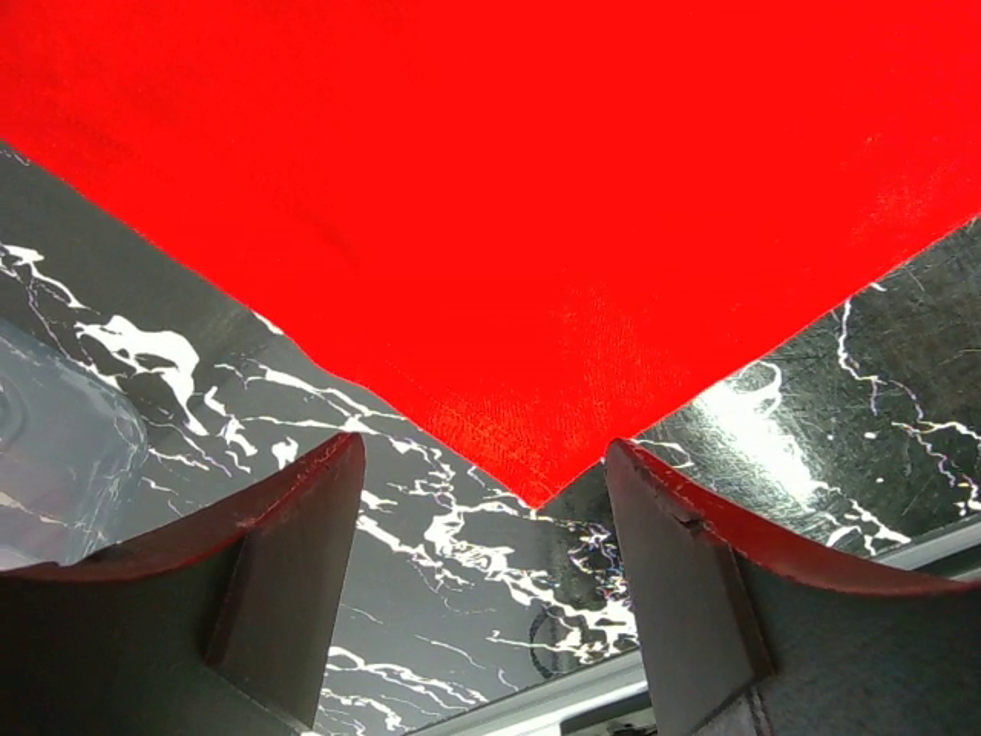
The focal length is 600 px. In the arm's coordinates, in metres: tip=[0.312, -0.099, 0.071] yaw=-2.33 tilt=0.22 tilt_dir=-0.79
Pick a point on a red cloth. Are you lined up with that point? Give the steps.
Red cloth: at (537, 184)
Going straight down, the gripper lands at: (486, 321)
Gap right in the image ≈ 0.013 m
Gap up in the image ≈ 0.047 m
Image right, in the arm's axes = (cos(yaw), sin(yaw)) = (cos(-2.33), sin(-2.33)) = (-0.688, -0.725)
Image up, in the arm's axes = (-sin(yaw), cos(yaw)) = (0.725, -0.688)
Move = gap right · image right + gap up · image up = 0.013 · (-0.688, -0.725) + 0.047 · (0.725, -0.688) = (0.025, -0.042) m
New position = tip + move = (0.312, -0.099) + (0.025, -0.042) = (0.337, -0.141) m
Distance to move = √(0.025² + (-0.042)²) = 0.049 m
Lined up (within 0.02 m)? 0.049 ≥ 0.02, so no
